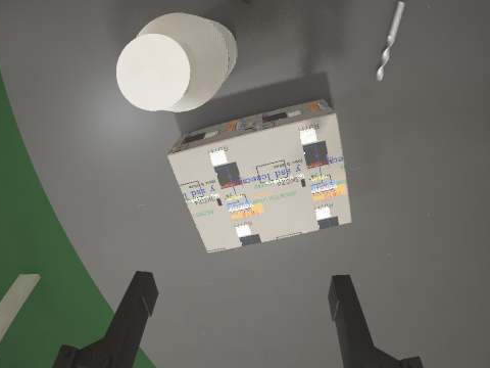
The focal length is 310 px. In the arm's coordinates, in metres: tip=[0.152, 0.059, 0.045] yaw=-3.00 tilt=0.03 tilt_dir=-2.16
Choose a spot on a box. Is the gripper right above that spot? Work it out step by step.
Box: at (263, 176)
Spot straight below the gripper: (246, 185)
Gap right in the image ≈ 0.011 m
Gap up in the image ≈ 0.007 m
Image right, in the arm's axes = (cos(yaw), sin(yaw)) = (cos(-3.00), sin(-3.00)) = (-0.990, -0.141)
Image up, in the arm's axes = (-sin(yaw), cos(yaw)) = (0.141, -0.990)
Move = gap right * image right + gap up * image up = 0.011 * (-0.990, -0.141) + 0.007 * (0.141, -0.990) = (-0.010, -0.008) m
Goal = tip + move = (0.152, 0.059) + (-0.010, -0.008) = (0.142, 0.051) m
Distance to move = sqrt((-0.010)^2 + (-0.008)^2) = 0.013 m
Lined up (within 0.02 m)? 0.013 < 0.02, so yes
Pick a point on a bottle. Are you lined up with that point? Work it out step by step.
Bottle: at (173, 63)
Spot straight below the gripper: (246, 185)
Gap right in the image ≈ -0.024 m
Gap up in the image ≈ 0.090 m
Image right, in the arm's axes = (cos(yaw), sin(yaw)) = (cos(-3.00), sin(-3.00)) = (-0.990, -0.141)
Image up, in the arm's axes = (-sin(yaw), cos(yaw)) = (0.141, -0.990)
Move = gap right * image right + gap up * image up = -0.024 * (-0.990, -0.141) + 0.090 * (0.141, -0.990) = (0.036, -0.086) m
Goal = tip + move = (0.152, 0.059) + (0.036, -0.086) = (0.188, -0.027) m
Distance to move = sqrt(0.036^2 + (-0.086)^2) = 0.093 m
Lined up (within 0.02 m)? 0.093 >= 0.02, so no
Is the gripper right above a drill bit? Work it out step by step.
Drill bit: at (391, 38)
Spot straight below the gripper: (246, 185)
Gap right in the image ≈ 0.109 m
Gap up in the image ≈ 0.104 m
Image right, in the arm's axes = (cos(yaw), sin(yaw)) = (cos(-3.00), sin(-3.00)) = (-0.990, -0.141)
Image up, in the arm's axes = (-sin(yaw), cos(yaw)) = (0.141, -0.990)
Move = gap right * image right + gap up * image up = 0.109 * (-0.990, -0.141) + 0.104 * (0.141, -0.990) = (-0.093, -0.118) m
Goal = tip + move = (0.152, 0.059) + (-0.093, -0.118) = (0.059, -0.059) m
Distance to move = sqrt((-0.093)^2 + (-0.118)^2) = 0.150 m
Lined up (within 0.02 m)? 0.150 >= 0.02, so no
